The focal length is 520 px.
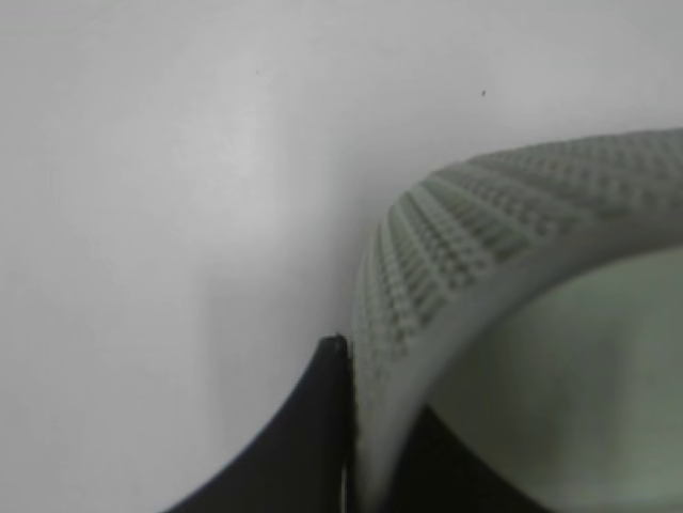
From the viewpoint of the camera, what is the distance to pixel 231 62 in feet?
0.64

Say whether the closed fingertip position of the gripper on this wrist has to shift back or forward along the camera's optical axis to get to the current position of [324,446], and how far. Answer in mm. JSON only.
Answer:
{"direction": "back", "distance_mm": 41}

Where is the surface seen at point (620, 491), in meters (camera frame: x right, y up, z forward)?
(0.100, -0.090, 0.192)

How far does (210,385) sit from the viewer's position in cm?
21.4

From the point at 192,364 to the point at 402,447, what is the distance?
155 millimetres

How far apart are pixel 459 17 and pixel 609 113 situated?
0.226 feet

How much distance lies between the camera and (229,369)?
214mm

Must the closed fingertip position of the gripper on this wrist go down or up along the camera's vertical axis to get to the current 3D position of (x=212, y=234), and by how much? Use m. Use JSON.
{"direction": "up", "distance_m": 0.035}

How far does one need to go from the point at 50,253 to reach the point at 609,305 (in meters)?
0.21

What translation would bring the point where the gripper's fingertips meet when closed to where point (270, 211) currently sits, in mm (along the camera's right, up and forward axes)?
(-31, 44, 85)

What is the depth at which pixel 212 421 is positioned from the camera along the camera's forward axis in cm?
21.7

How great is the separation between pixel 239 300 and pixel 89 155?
0.08 metres

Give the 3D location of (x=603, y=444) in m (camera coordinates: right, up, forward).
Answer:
(0.093, -0.072, 0.189)

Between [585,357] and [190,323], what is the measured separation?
0.487ft

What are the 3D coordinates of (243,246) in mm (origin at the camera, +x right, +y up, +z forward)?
(-40, -2, 206)

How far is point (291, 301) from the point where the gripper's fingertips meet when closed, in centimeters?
9.4

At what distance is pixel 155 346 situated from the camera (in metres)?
0.21

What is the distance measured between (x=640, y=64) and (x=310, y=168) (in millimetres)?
132

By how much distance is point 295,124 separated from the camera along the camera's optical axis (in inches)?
7.89

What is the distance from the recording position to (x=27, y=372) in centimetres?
21.1

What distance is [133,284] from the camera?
0.21m

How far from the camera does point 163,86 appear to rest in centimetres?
19.7
